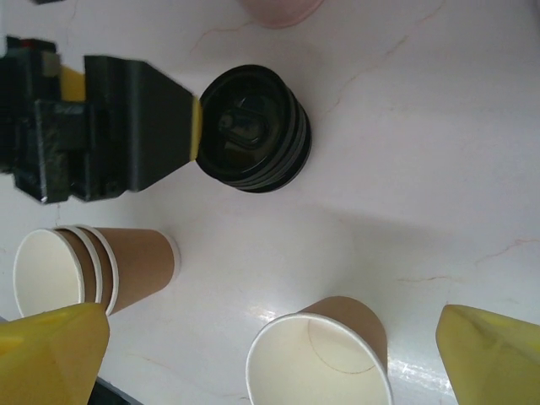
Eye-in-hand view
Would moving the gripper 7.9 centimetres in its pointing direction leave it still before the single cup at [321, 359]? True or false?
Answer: True
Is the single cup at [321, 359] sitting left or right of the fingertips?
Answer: Right
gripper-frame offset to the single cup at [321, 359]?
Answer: Right: 4.2 centimetres, down: 17.2 centimetres, forward: 12.2 centimetres
